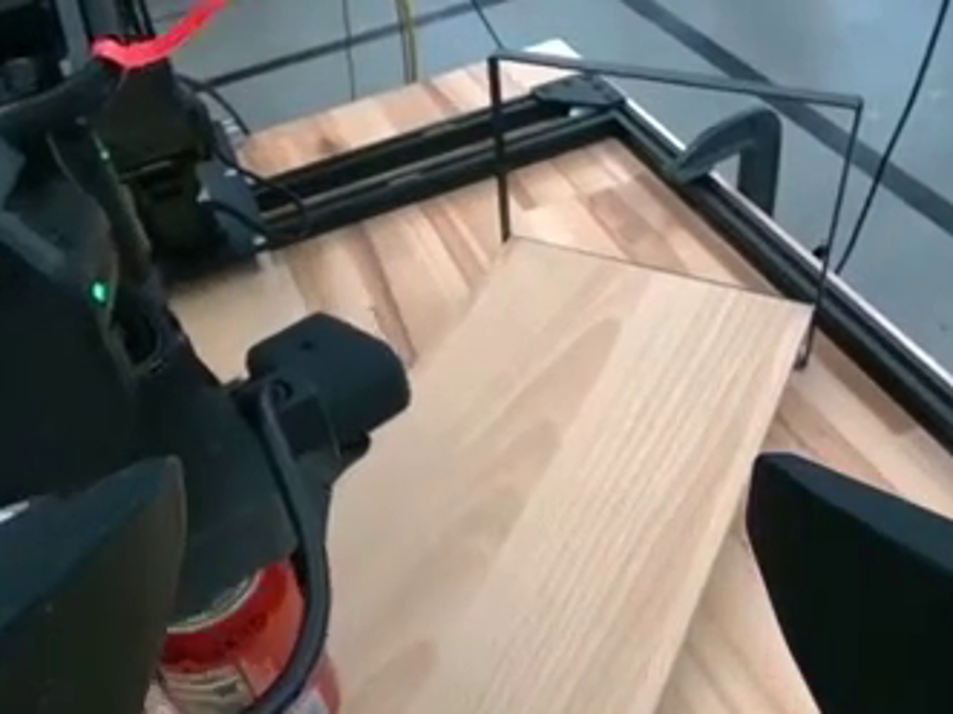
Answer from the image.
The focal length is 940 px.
> If the can at pixel (228, 649) were moved to exactly where the plank at pixel (534, 505) is, would it look smaller in the photo?
yes
> If the robot clears objects from right to left in the image, which does it pick first, the plank at pixel (534, 505) or the can at pixel (228, 649)?
the plank
> In a pixel editor, which arrow, left or right, would you hold to drag a marker placed on the can at pixel (228, 649) over to the plank at pixel (534, 505)?
right
